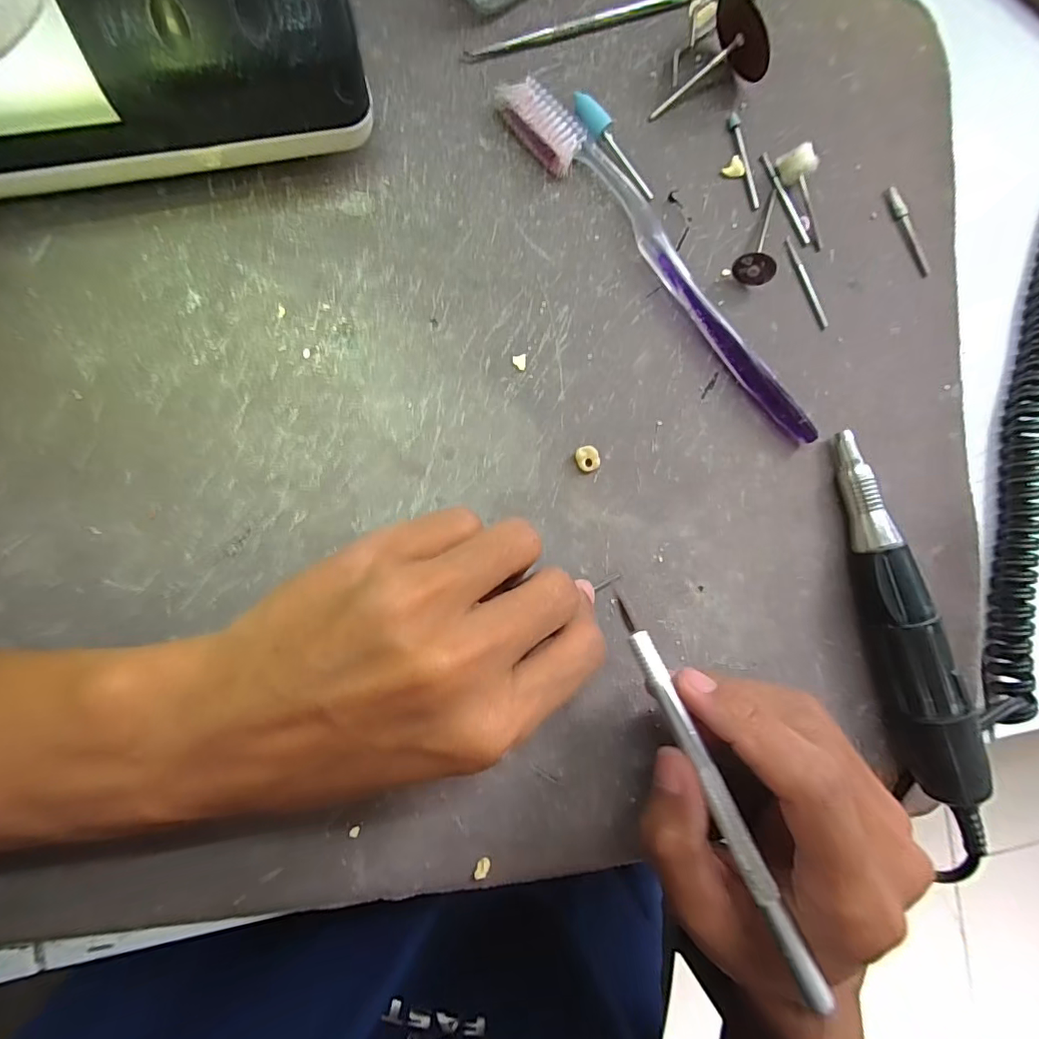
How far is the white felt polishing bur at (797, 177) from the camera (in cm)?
22.7
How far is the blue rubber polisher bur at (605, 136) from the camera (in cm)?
21.4
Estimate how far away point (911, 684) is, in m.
0.205
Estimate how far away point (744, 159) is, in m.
0.224
